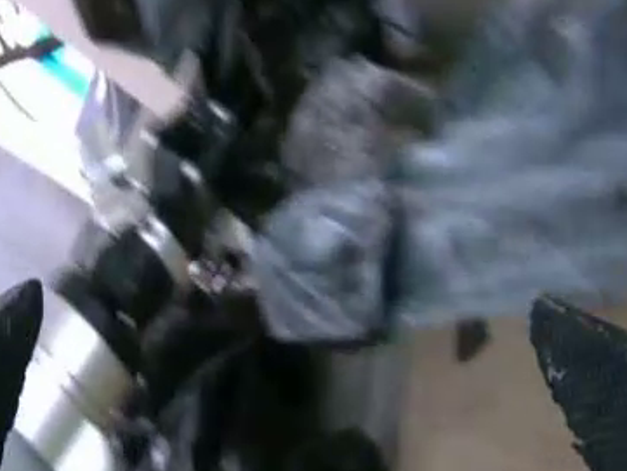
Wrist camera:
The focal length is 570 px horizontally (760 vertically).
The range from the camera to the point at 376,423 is 96 cm.
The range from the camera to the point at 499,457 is 73 cm.
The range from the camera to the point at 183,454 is 84 cm.
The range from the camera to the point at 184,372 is 92 cm.
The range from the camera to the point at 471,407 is 80 cm.
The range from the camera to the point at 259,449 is 84 cm.
